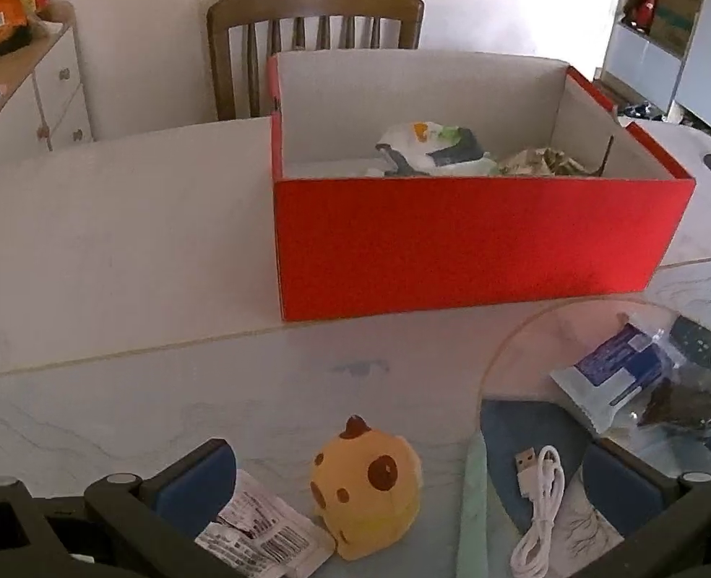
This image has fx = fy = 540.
The yellow plush toy at pixel (x=369, y=484) lies at a distance from the red box at pixel (x=467, y=242) of about 6.7 inches.
The distance from the camera to the yellow plush toy at pixel (x=369, y=484) is 7.8 inches.
The Euclidean distance from the paper tag at pixel (x=264, y=531) to the blue-and-white snack packet at pixel (x=615, y=368) measures 9.0 inches.
The depth of point (x=541, y=190) is 11.7 inches.
Point (x=24, y=253) is at a depth of 15.6 inches.
